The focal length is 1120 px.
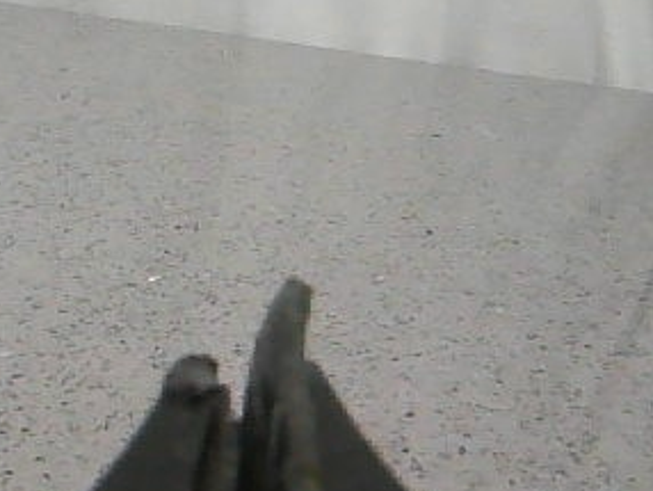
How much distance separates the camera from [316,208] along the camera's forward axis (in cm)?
48.2

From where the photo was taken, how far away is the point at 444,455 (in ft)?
1.037

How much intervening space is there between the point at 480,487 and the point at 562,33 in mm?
537

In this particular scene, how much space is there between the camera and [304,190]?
0.501 meters

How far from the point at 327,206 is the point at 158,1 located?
0.339 metres

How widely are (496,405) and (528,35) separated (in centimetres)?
48.5

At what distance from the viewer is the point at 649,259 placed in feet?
1.597

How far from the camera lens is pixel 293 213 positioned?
0.472 meters

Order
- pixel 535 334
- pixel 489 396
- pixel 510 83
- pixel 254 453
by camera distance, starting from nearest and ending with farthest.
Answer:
pixel 254 453 < pixel 489 396 < pixel 535 334 < pixel 510 83

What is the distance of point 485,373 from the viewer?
36.6 cm

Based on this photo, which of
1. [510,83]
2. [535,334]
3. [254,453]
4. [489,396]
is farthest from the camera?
[510,83]

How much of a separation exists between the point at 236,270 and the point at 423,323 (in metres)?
0.071

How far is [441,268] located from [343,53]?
36.4cm

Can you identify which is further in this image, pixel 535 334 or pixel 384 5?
pixel 384 5

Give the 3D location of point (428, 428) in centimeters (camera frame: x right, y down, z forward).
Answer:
(2.9, 5.2, 32.9)

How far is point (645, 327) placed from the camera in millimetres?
420

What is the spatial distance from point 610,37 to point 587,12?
0.98 inches

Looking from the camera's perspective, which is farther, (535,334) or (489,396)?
(535,334)

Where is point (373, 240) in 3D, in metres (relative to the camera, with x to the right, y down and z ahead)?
(0.019, -0.002, 0.458)

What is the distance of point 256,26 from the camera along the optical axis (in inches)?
30.54

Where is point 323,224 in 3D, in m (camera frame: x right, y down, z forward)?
(-0.001, -0.009, 0.466)

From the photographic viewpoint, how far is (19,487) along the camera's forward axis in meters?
0.272
